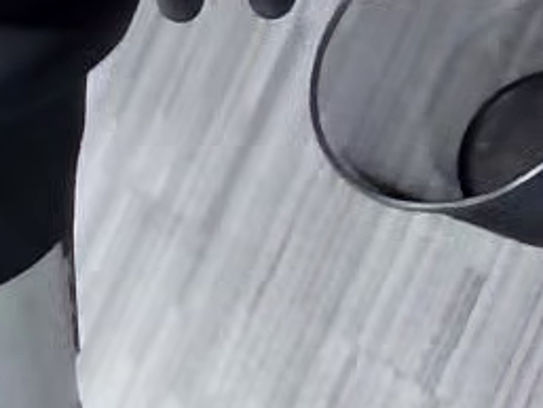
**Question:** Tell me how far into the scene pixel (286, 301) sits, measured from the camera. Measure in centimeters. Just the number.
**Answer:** 81.1

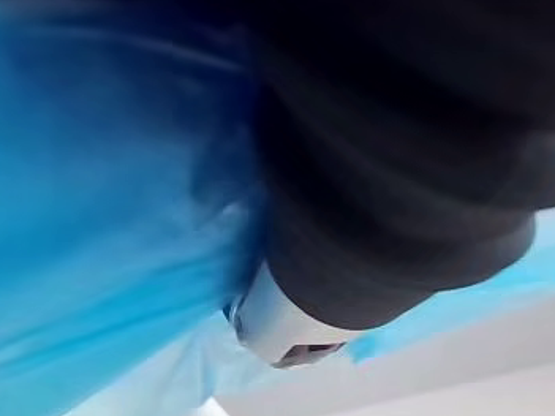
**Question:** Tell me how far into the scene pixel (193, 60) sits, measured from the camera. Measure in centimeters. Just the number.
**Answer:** 10.4

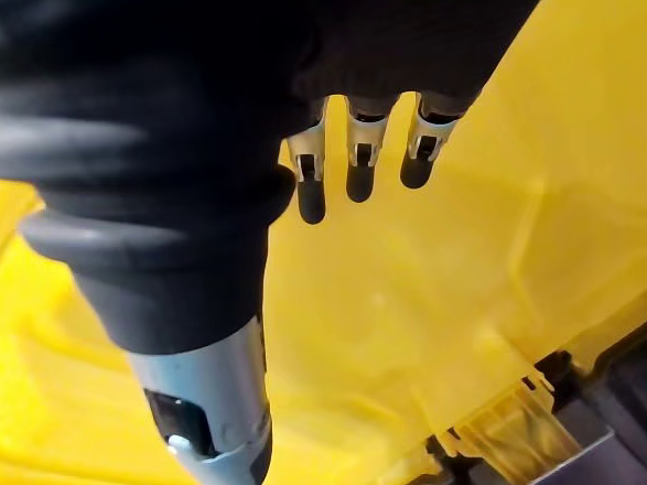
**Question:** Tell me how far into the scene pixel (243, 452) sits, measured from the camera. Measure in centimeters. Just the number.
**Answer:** 7.2

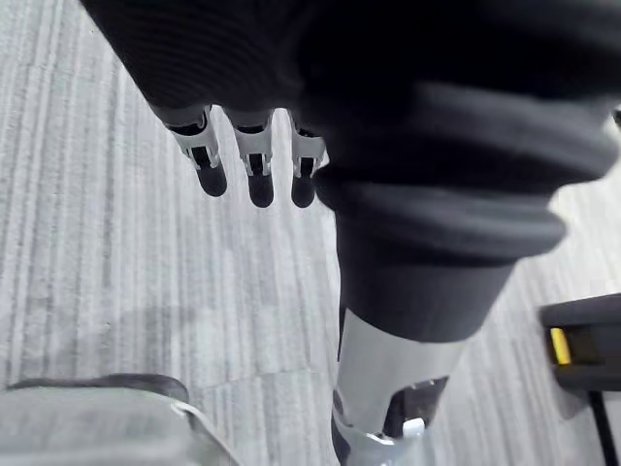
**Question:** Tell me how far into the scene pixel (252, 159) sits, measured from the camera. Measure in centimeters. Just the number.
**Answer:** 16.1

